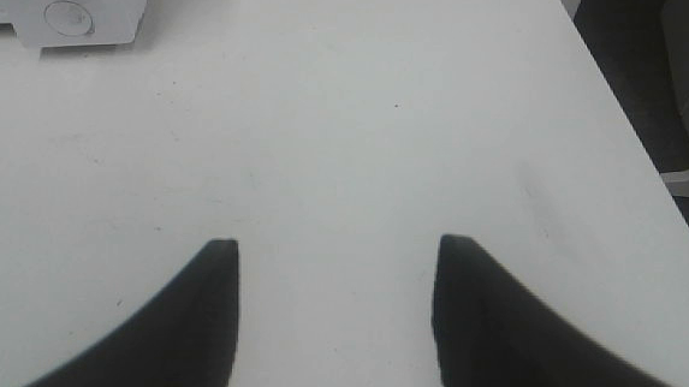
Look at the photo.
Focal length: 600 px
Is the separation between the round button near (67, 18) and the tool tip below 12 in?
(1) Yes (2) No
(2)
